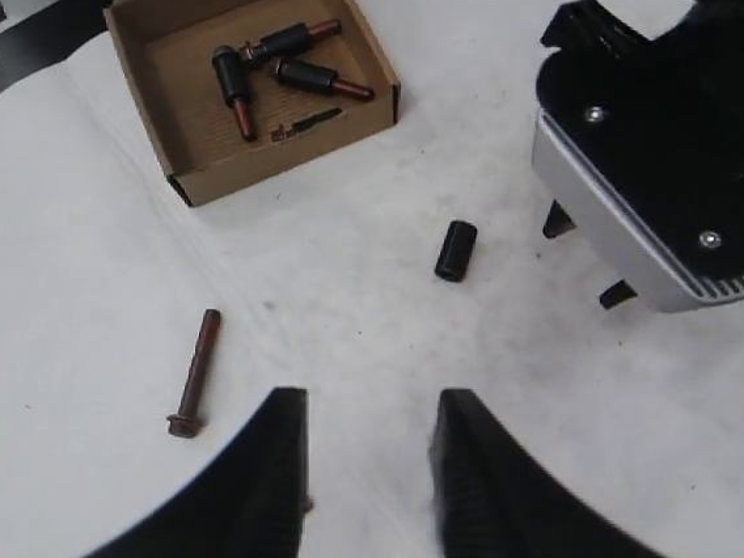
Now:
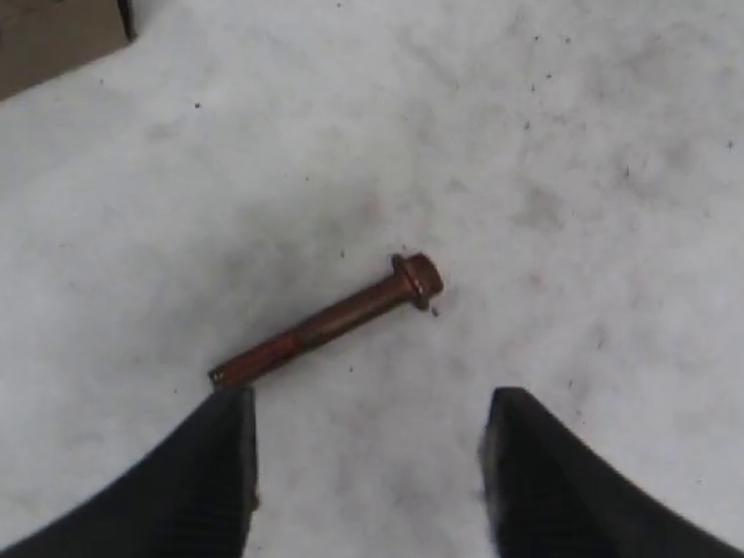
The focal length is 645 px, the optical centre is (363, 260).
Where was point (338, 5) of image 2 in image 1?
[497, 106]
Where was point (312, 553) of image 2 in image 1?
[461, 359]
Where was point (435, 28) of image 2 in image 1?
hidden
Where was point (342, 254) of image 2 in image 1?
[489, 221]
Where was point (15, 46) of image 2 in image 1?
[350, 122]
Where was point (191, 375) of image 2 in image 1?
[409, 269]
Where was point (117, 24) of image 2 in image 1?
[390, 116]
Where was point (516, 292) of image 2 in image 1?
[587, 247]
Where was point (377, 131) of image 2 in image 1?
[513, 164]
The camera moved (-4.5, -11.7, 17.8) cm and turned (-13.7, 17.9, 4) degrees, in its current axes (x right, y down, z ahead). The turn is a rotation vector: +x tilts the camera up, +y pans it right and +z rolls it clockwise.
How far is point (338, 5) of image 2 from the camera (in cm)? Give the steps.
Match in image 1: (497, 106)
Lens distortion: small
With the camera's turn undone = (497, 106) rotated by (13.7, -17.9, -4) degrees = (278, -71)
Disparity in y = -71 - 5 = -76 px
Pixels from centre = -71 - 260 = -331 px
Depth = (focal length * move down - pixels from centre * move ahead) / disparity = (645 * (-11.7) - (-331) * 17.8) / (-76) = (-7546.5 - (-5891.8)) / (-76) = -1654.7 / (-76) = 21.8 cm
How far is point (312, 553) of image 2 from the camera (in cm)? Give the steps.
Match in image 1: (461, 359)
Lens distortion: small
With the camera's turn undone = (461, 359) rotated by (13.7, -17.9, -4) degrees = (258, 203)
Disparity in y = 203 - 553 = -350 px
Pixels from centre = 203 - 260 = -57 px
Depth = (focal length * move down - pixels from centre * move ahead) / disparity = (645 * (-11.7) - (-57) * 17.8) / (-350) = (-7546.5 - (-1014.6)) / (-350) = -6531.9 / (-350) = 18.7 cm
